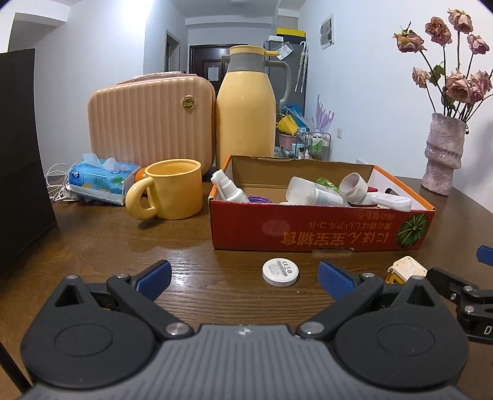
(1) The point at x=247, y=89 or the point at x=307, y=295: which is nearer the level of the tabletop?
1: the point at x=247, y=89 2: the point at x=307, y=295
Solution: 2
